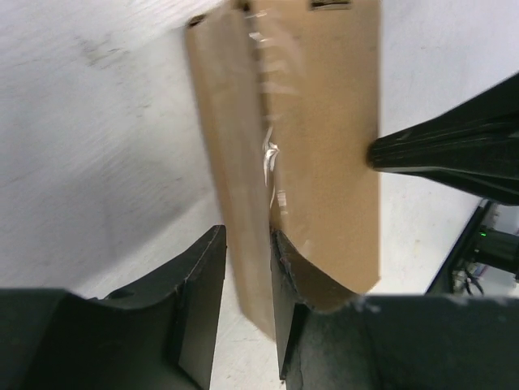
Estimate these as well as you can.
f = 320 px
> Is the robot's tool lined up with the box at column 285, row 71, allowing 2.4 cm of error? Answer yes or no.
No.
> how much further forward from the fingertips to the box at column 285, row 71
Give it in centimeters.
4.4
